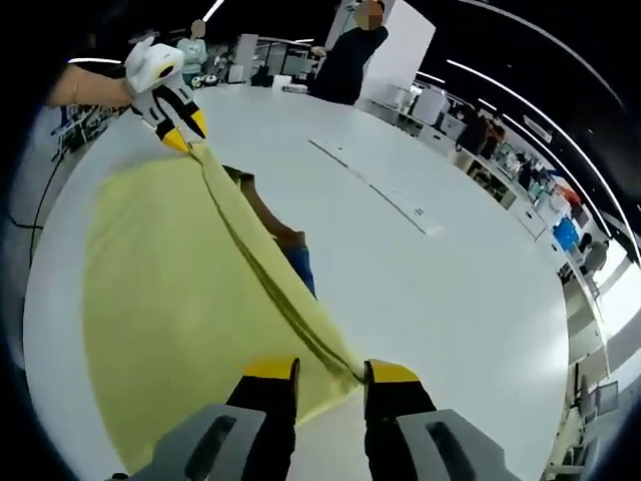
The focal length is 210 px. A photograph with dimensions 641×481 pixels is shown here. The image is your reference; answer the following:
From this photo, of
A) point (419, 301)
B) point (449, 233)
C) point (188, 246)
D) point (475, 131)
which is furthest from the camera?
point (475, 131)

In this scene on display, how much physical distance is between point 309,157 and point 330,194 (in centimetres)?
11.1

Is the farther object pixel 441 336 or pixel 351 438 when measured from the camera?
pixel 441 336

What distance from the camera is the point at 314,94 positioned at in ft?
3.011

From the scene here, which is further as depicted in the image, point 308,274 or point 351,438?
point 308,274

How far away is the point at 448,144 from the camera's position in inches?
64.26

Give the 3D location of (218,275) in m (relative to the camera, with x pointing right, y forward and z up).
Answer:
(-0.083, 0.146, -0.012)

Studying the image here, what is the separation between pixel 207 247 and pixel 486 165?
7.471 feet

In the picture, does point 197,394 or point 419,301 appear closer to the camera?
point 197,394

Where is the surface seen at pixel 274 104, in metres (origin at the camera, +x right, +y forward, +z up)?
(-0.187, 0.580, 0.538)

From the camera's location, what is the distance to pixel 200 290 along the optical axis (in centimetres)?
13.3

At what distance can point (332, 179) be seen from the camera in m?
0.292

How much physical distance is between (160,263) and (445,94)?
262.5cm

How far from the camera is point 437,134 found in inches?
65.75

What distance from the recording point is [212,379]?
0.100m

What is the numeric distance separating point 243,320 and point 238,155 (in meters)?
0.264

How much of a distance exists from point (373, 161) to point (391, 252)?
0.247 meters

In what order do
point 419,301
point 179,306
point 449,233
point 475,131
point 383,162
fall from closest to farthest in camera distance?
1. point 179,306
2. point 419,301
3. point 449,233
4. point 383,162
5. point 475,131

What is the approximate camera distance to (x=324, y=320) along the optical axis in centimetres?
13.7

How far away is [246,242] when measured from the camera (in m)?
0.170

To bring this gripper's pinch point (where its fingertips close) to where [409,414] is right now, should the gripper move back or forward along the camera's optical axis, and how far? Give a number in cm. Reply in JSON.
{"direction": "back", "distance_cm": 7.1}

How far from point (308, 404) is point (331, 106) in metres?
0.991

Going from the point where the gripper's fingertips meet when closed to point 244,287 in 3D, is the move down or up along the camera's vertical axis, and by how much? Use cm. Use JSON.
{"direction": "up", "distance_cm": 3.4}

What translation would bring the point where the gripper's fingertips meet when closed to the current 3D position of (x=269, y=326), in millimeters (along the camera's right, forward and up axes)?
(-50, 6, 10)

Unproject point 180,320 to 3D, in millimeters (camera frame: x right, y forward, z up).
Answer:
(-100, 115, -42)

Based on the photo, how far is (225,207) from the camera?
0.189 m

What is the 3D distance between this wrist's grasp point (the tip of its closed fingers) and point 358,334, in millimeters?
27
